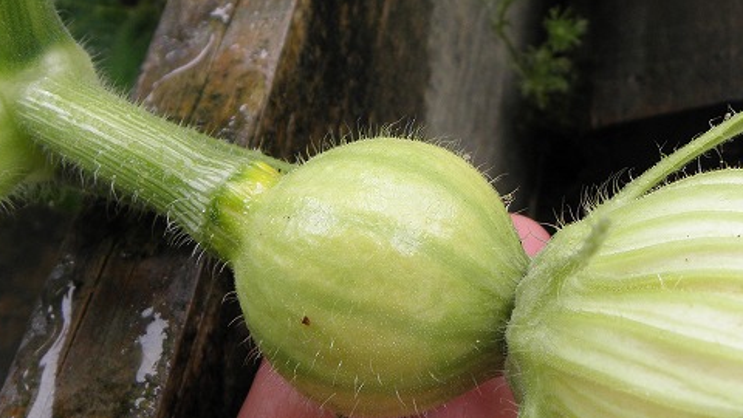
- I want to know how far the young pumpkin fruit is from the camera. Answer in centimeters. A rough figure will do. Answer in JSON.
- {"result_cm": 22}
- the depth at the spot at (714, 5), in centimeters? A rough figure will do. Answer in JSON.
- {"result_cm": 35}
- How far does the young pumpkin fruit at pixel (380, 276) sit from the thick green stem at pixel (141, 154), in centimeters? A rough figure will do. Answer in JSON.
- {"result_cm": 4}
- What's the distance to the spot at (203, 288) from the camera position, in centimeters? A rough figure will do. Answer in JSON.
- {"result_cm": 25}
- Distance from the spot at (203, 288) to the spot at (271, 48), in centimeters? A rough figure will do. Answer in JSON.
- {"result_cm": 4}
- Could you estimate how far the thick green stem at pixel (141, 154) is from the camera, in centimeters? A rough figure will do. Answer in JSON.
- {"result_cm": 24}
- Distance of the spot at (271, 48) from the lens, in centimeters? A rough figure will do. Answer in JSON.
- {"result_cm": 27}
